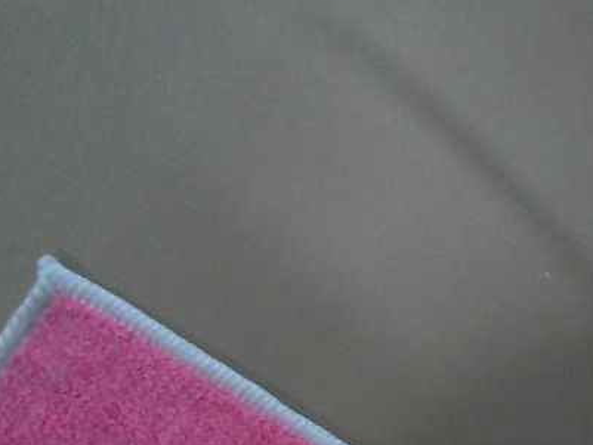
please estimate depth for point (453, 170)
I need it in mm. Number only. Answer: 193
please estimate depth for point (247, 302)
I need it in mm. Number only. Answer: 201
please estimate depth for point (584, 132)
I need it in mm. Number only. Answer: 189
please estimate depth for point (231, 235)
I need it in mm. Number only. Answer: 199
